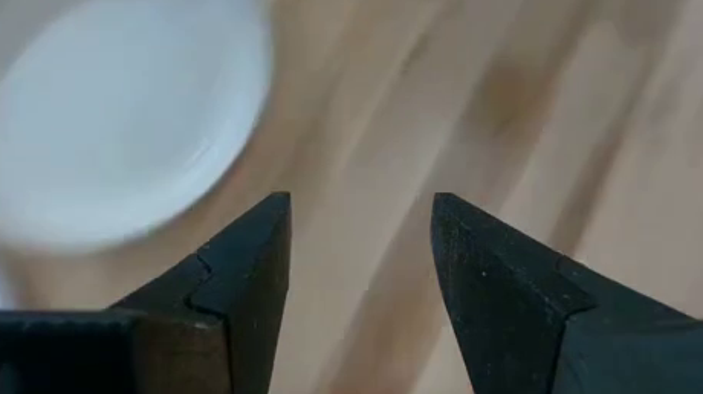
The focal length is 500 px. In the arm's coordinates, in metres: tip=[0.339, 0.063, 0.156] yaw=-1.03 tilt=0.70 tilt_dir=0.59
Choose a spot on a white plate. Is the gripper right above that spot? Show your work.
White plate: pixel (97, 64)
Where the gripper would land: (356, 271)
Offset right in the image: about -0.156 m
Offset up in the image: about 0.123 m
Image right, in the arm's axes = (cos(yaw), sin(yaw)) = (cos(-1.03), sin(-1.03)) = (0.515, -0.857)
Image up, in the arm's axes = (-sin(yaw), cos(yaw)) = (0.857, 0.515)
Move = offset right * image right + offset up * image up = -0.156 * (0.515, -0.857) + 0.123 * (0.857, 0.515) = (0.025, 0.197) m
New position = tip + move = (0.339, 0.063) + (0.025, 0.197) = (0.364, 0.260) m
Length of the move = sqrt(0.025^2 + 0.197^2) = 0.199 m
Lined up (within 0.02 m)? 0.199 >= 0.02, so no
